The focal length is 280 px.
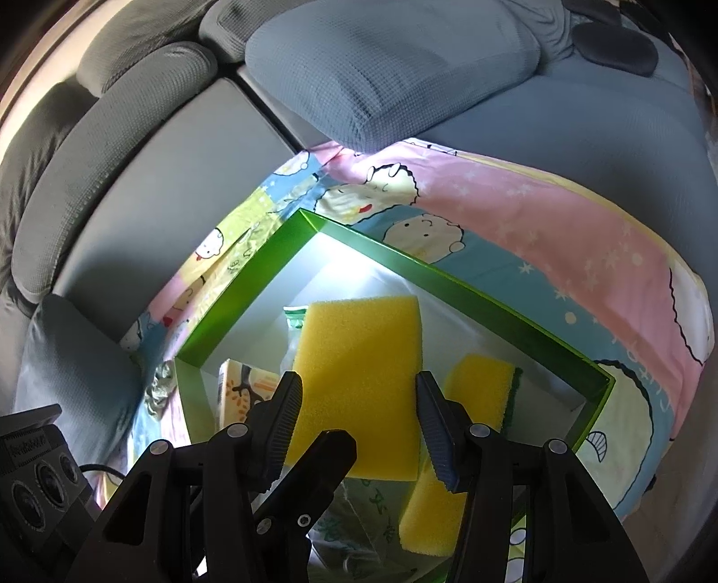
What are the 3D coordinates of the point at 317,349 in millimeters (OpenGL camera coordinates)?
(-20, -21, -136)

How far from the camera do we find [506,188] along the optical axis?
0.825ft

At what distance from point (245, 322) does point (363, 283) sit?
0.13 metres

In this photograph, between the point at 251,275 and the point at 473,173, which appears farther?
the point at 473,173

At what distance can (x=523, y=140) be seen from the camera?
0.936ft

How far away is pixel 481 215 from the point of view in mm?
255

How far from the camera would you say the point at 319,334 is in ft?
0.46

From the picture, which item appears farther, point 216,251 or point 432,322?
point 216,251

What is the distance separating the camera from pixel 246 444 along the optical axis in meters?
0.07

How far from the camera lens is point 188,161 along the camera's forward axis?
0.43 metres

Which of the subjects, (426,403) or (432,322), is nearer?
(426,403)

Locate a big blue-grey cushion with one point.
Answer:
[382, 58]

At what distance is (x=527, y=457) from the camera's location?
65 millimetres

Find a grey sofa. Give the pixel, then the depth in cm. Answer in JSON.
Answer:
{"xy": [157, 148], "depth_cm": 38.6}

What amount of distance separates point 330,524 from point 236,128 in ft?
2.06

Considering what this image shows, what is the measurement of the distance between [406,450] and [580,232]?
0.775 ft

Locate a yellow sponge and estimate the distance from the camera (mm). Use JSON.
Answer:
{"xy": [359, 358], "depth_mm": 129}

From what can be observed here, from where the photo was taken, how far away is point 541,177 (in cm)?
22.9

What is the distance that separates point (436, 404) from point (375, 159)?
42.2 centimetres

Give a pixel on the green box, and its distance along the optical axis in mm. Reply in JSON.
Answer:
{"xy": [251, 278], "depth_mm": 253}

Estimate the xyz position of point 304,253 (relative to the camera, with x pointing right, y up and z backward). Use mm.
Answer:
(-53, 54, -273)
